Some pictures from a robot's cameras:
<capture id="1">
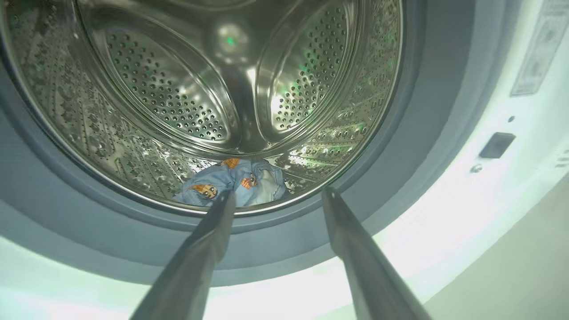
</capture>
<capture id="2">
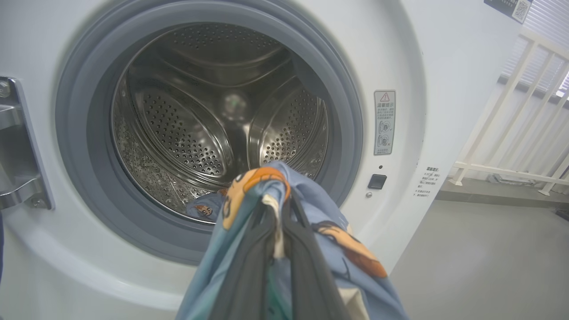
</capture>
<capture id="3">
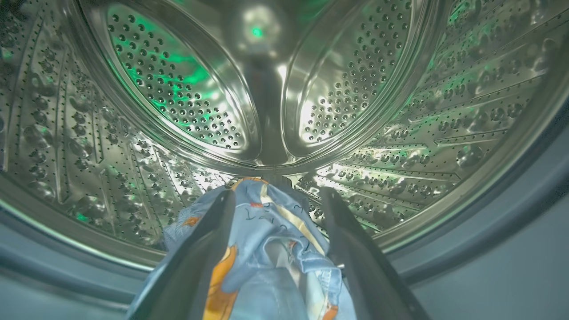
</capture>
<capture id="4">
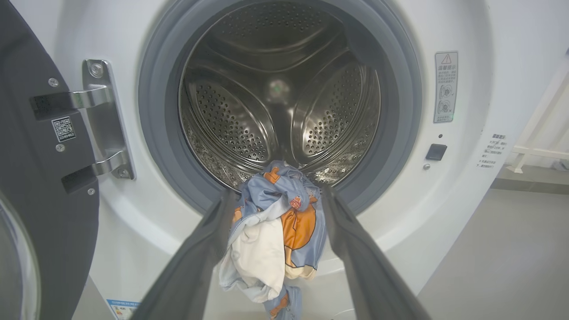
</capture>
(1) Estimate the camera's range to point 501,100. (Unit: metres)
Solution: approximately 0.230 m
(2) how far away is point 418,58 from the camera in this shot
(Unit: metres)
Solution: approximately 0.223 m
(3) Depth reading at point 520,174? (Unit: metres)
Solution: approximately 1.165 m
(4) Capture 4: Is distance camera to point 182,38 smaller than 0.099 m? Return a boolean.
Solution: false
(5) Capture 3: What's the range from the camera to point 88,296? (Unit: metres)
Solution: approximately 0.133 m
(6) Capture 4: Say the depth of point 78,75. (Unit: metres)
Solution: approximately 0.205 m
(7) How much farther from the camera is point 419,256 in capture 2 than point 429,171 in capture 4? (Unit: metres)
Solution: 0.533 m
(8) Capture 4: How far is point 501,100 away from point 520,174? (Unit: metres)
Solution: approximately 1.456 m
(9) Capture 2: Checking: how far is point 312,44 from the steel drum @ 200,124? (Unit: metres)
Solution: approximately 0.393 m
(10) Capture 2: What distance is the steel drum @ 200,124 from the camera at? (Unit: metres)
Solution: approximately 0.518 m
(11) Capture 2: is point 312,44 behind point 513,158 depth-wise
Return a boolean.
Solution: false
